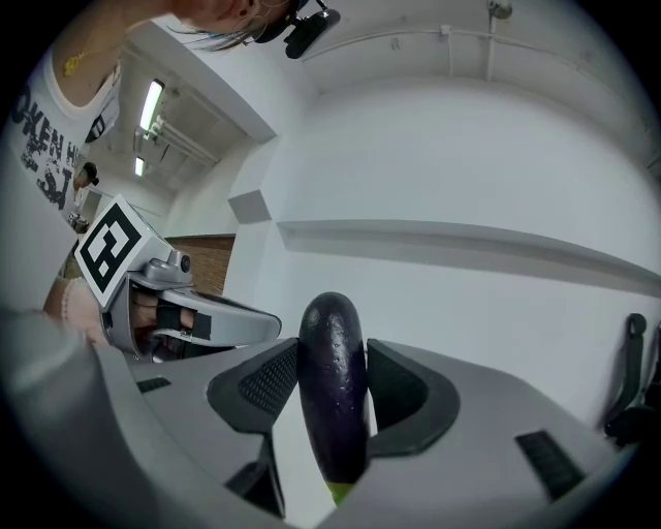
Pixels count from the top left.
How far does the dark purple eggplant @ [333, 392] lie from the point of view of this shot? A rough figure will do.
About 0.08 meters.
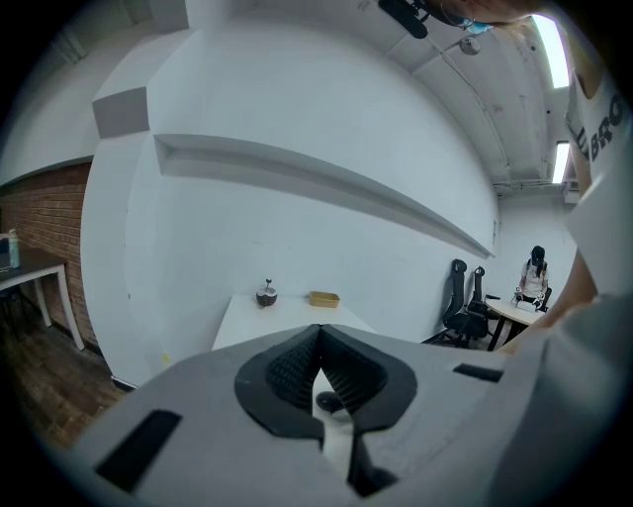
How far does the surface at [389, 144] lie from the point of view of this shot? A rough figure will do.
About 0.79 meters.
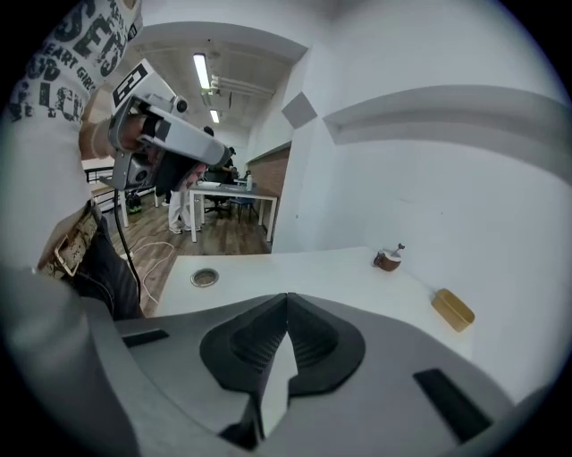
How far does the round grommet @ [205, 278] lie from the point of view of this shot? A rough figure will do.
About 0.28 meters.
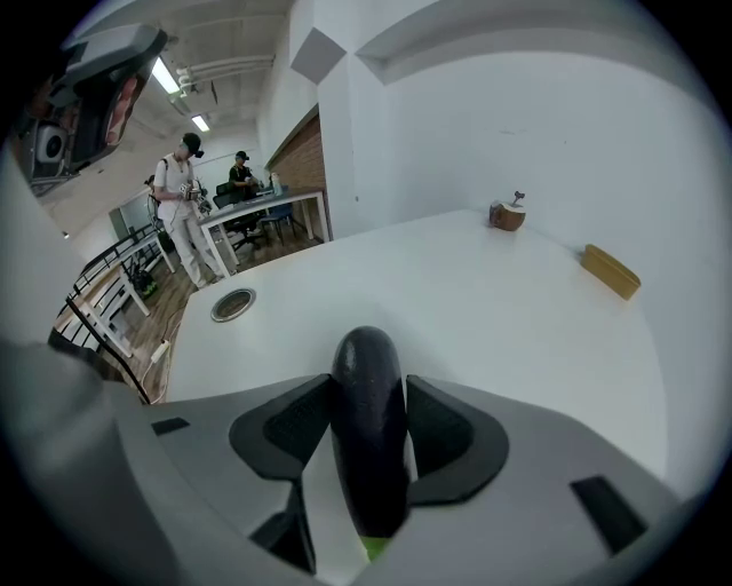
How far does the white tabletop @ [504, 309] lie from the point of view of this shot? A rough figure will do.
About 0.18 meters.
